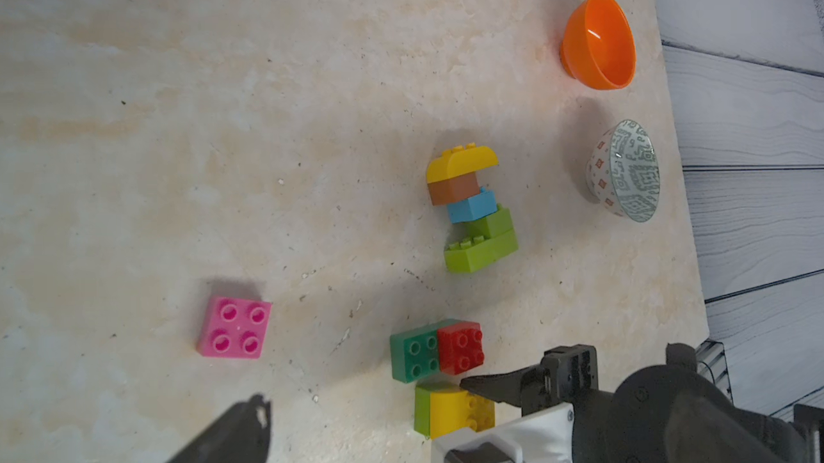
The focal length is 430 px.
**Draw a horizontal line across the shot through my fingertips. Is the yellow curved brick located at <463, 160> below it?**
No

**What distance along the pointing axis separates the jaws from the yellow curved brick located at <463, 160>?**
0.271 meters

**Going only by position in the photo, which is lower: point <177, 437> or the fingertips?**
Point <177, 437>

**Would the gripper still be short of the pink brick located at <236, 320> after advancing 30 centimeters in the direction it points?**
No

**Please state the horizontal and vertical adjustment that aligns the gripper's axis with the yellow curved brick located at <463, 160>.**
Right by 0.004 meters; down by 0.071 meters

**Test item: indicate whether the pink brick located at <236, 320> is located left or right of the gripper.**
Left

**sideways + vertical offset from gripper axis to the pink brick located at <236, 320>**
Left by 0.132 meters; down by 0.101 meters

